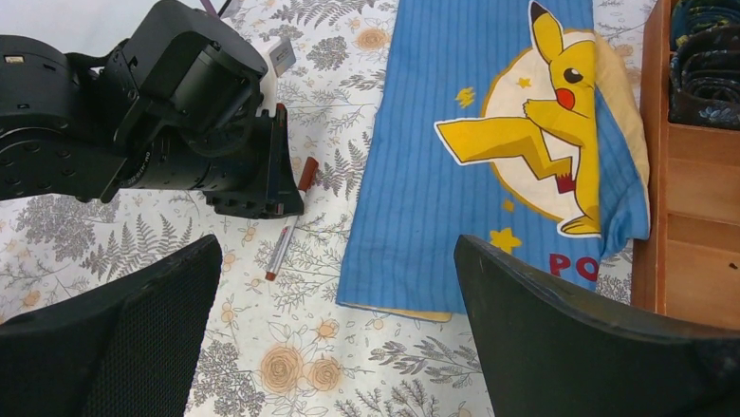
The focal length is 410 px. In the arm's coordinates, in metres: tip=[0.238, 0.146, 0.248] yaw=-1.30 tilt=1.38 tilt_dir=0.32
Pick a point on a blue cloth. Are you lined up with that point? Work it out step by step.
Blue cloth: pixel (431, 199)
Spot straight below the gripper: (406, 345)
Error right in the picture ≈ 0.034 m
Error up in the picture ≈ 0.135 m
Picture right, in the arm's axes = (cos(yaw), sin(yaw)) = (cos(-1.30), sin(-1.30)) = (0.267, -0.964)
Picture up, in the arm's axes = (-sin(yaw), cos(yaw)) = (0.964, 0.267)
Move = error right * picture right + error up * picture up = 0.034 * (0.267, -0.964) + 0.135 * (0.964, 0.267) = (0.139, 0.003) m
Goal = tip + move = (0.238, 0.146) + (0.139, 0.003) = (0.377, 0.149) m
Distance to move = sqrt(0.139^2 + 0.003^2) = 0.139 m
Lined up (within 0.02 m)? 0.139 >= 0.02, so no
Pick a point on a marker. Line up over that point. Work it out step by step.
Marker: pixel (311, 165)
Spot straight below the gripper: (406, 345)
Error right in the picture ≈ -0.088 m
Error up in the picture ≈ 0.186 m
Picture right, in the arm's axes = (cos(yaw), sin(yaw)) = (cos(-1.30), sin(-1.30)) = (0.267, -0.964)
Picture up, in the arm's axes = (-sin(yaw), cos(yaw)) = (0.964, 0.267)
Move = error right * picture right + error up * picture up = -0.088 * (0.267, -0.964) + 0.186 * (0.964, 0.267) = (0.156, 0.134) m
Goal = tip + move = (0.238, 0.146) + (0.156, 0.134) = (0.394, 0.280) m
Distance to move = sqrt(0.156^2 + 0.134^2) = 0.206 m
Lined up before the move (within 0.02 m)? 0.206 >= 0.02, so no
